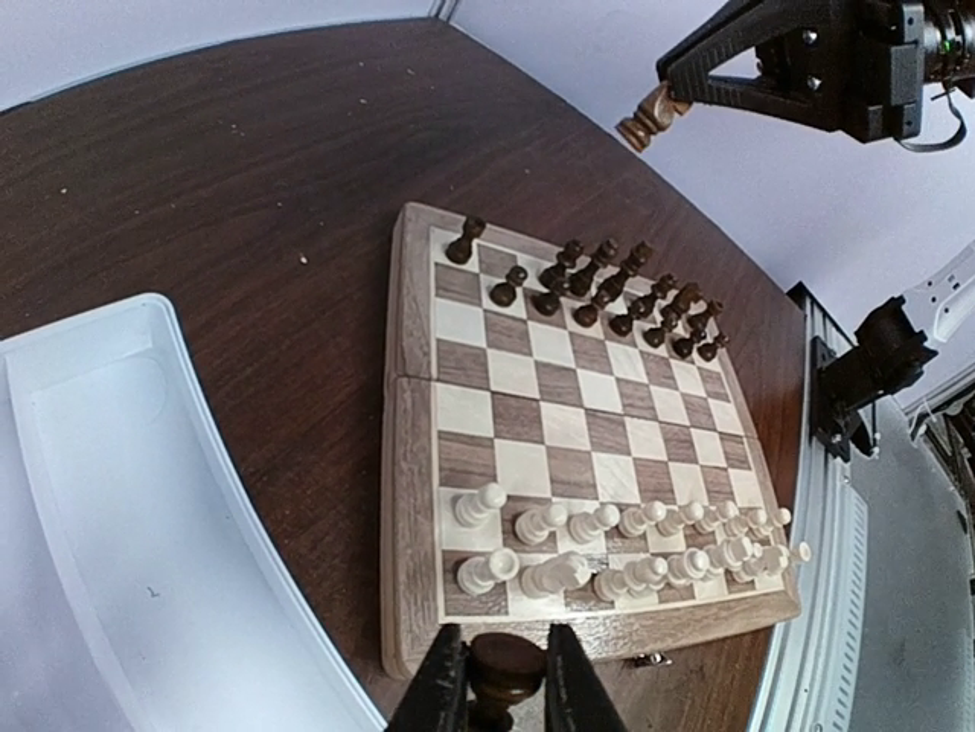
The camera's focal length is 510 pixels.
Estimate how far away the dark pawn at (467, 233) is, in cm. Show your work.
Real size ~ 3.1 cm
Edge pixels: (454, 261), (476, 217)
Apparent size = sqrt((476 - 454)**2 + (261 - 217)**2) = 49 px
Distance = focal length * real size / apparent size = 510 * 3.1 / 49 = 32.3 cm
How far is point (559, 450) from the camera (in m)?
0.28
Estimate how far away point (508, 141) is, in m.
0.49
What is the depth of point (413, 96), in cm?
46.5
